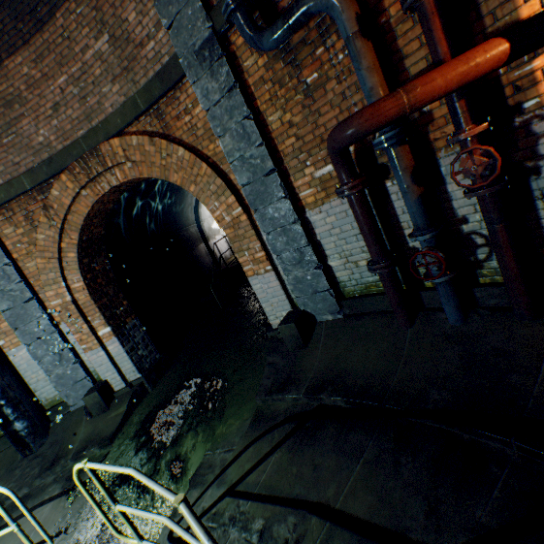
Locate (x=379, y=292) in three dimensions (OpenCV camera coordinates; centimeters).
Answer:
(152, 29, 446)

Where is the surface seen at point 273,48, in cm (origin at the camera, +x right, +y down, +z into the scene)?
(2, -244, 341)

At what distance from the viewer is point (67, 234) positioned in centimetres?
590

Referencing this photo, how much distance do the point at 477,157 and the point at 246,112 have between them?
9.24 ft

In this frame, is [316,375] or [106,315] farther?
[106,315]

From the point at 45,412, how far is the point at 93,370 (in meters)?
1.23

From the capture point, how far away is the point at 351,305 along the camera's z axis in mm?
4714

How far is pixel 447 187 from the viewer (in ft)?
10.9

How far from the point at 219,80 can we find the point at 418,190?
293cm

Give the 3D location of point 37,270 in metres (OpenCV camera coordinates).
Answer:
(-4.67, -0.04, 5.98)

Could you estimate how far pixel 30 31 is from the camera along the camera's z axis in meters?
5.00

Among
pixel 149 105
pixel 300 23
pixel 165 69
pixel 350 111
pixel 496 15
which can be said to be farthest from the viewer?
pixel 149 105

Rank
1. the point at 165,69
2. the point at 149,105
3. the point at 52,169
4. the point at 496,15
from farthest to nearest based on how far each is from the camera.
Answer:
the point at 52,169 > the point at 149,105 > the point at 165,69 > the point at 496,15

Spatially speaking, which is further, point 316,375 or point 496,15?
point 316,375

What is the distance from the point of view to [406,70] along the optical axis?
121 inches

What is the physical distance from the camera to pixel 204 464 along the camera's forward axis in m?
3.94

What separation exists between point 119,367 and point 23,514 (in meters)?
2.65

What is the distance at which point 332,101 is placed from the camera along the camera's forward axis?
367cm

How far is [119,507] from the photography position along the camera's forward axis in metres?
2.72

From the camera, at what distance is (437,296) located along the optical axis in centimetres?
385

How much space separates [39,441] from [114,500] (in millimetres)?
4537

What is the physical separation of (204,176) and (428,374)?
162 inches

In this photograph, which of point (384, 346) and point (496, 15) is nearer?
point (496, 15)
